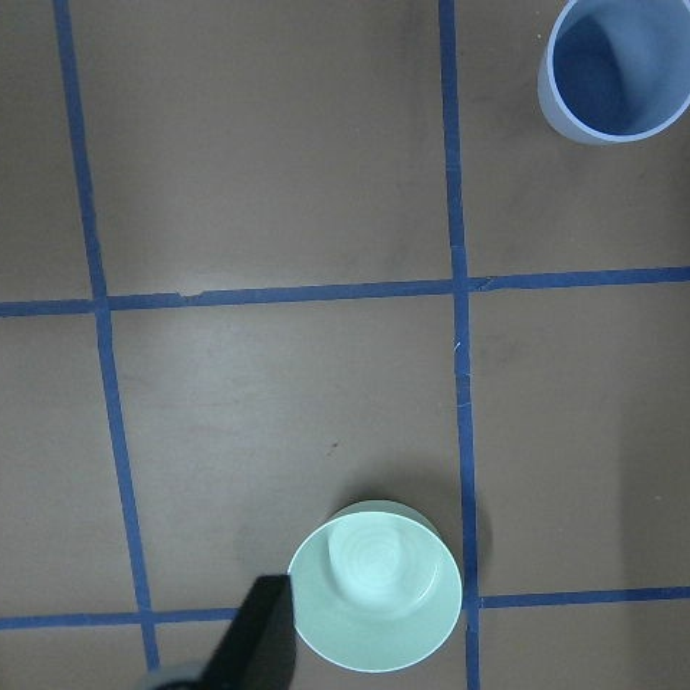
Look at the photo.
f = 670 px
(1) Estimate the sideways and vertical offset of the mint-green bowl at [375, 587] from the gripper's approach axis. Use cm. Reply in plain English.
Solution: The sideways and vertical offset from the gripper's axis to the mint-green bowl at [375, 587] is 6.4 cm to the left and 15.3 cm down.
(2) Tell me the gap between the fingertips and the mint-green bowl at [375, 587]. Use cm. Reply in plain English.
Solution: The separation between the fingertips and the mint-green bowl at [375, 587] measures 35.8 cm.
